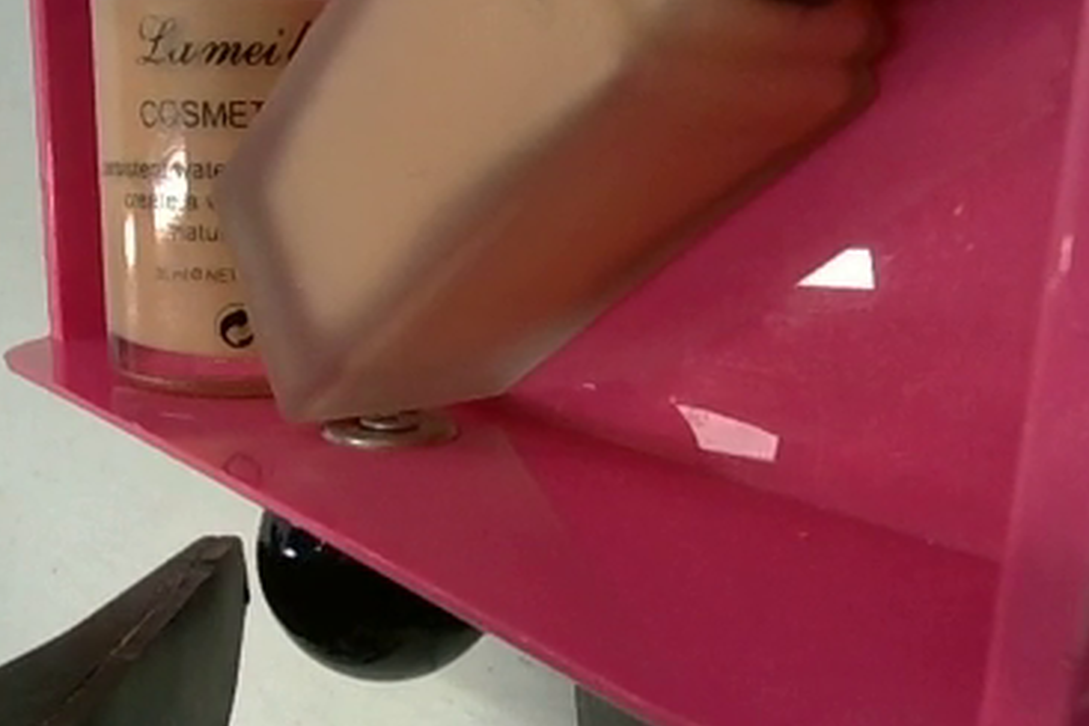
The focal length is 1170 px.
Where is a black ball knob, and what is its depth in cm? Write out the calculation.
Position in the image: (370, 629)
Edges: (256, 563), (439, 668)
Span in the image = sqrt((439 - 256)**2 + (668 - 563)**2) = 211 px
Actual span ~ 2.5 cm
Depth = focal length * actual span / span in the image = 1170 * 2.5 / 211 = 13.9 cm
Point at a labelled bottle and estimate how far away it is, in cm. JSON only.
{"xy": [197, 34], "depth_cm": 14.1}
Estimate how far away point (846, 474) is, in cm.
10.4
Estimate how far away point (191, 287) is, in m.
0.149
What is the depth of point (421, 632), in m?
0.130
